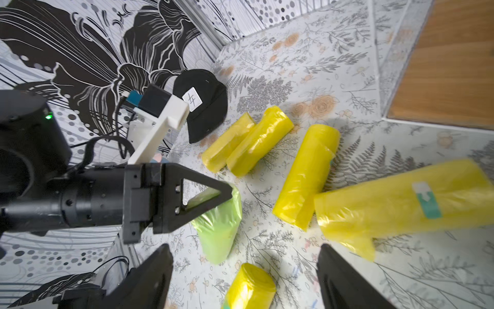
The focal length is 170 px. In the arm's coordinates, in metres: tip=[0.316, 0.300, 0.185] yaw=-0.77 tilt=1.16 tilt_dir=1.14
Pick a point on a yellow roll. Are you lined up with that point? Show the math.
Yellow roll: at (306, 179)
Going straight down, the gripper lands at: (330, 267)
Error right in the picture ≈ 0.004 m
Error up in the picture ≈ 0.088 m
Picture right, in the arm's axes = (cos(yaw), sin(yaw)) = (cos(-0.77), sin(-0.77)) = (0.718, -0.696)
Picture up, in the arm's axes = (-sin(yaw), cos(yaw)) = (0.696, 0.718)
Move = error right * picture right + error up * picture up = 0.004 * (0.718, -0.696) + 0.088 * (0.696, 0.718) = (0.064, 0.060) m
New position = tip + move = (0.316, 0.300) + (0.064, 0.060) = (0.380, 0.360) m
Distance to move = sqrt(0.064^2 + 0.060^2) = 0.088 m
Lined up (within 0.02 m)? 0.088 >= 0.02, so no
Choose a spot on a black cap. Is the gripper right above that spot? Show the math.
Black cap: at (206, 117)
Going straight down, the gripper lands at: (330, 267)
Error right in the picture ≈ -0.241 m
Error up in the picture ≈ 0.343 m
Picture right, in the arm's axes = (cos(yaw), sin(yaw)) = (cos(-0.77), sin(-0.77)) = (0.718, -0.696)
Picture up, in the arm's axes = (-sin(yaw), cos(yaw)) = (0.696, 0.718)
Move = error right * picture right + error up * picture up = -0.241 * (0.718, -0.696) + 0.343 * (0.696, 0.718) = (0.066, 0.414) m
New position = tip + move = (0.316, 0.300) + (0.066, 0.414) = (0.382, 0.714) m
Distance to move = sqrt(0.066^2 + 0.414^2) = 0.419 m
Lined up (within 0.02 m)? 0.419 >= 0.02, so no
